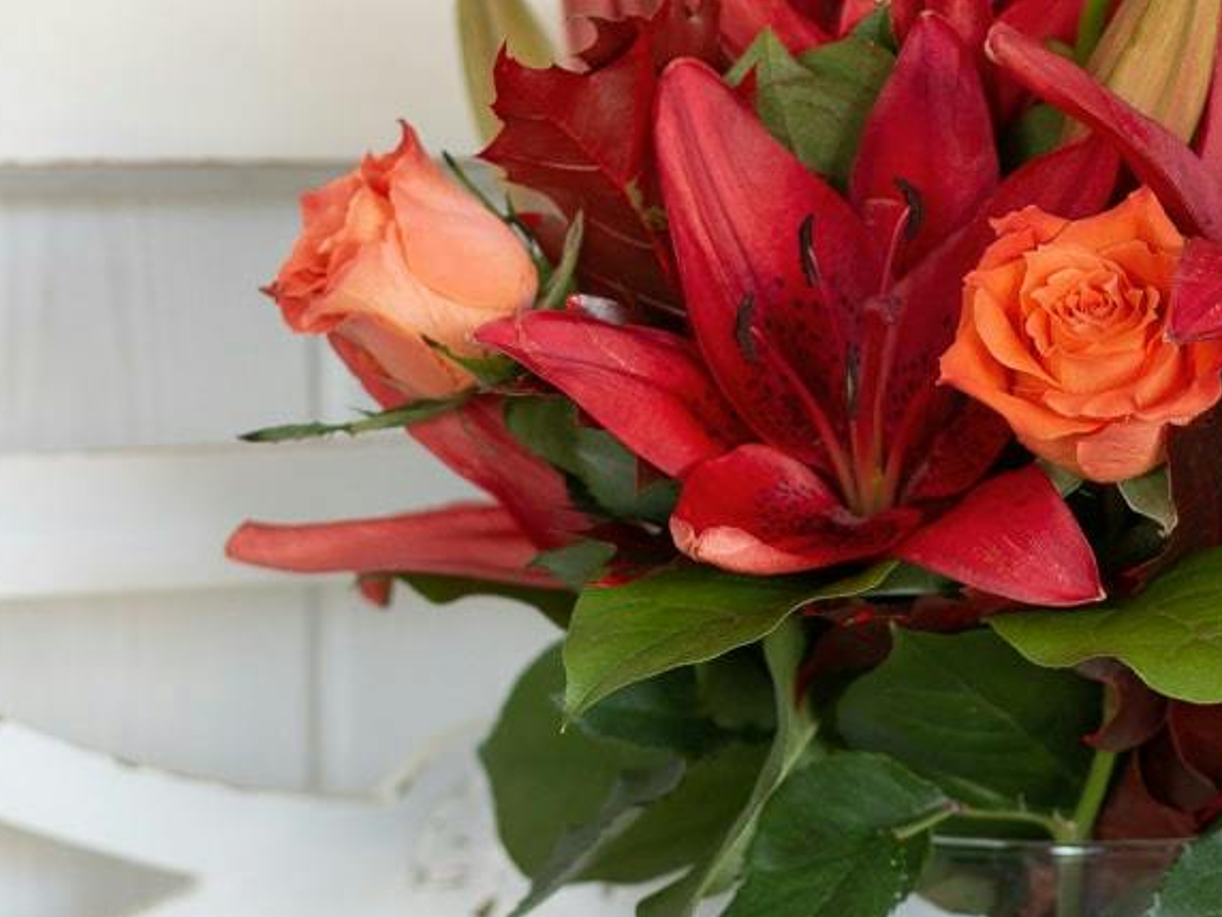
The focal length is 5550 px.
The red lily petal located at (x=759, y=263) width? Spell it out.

four centimetres

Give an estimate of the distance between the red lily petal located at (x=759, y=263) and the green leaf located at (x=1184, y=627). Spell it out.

thirteen centimetres

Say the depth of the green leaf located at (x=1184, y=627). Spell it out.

one hundred twenty-six centimetres

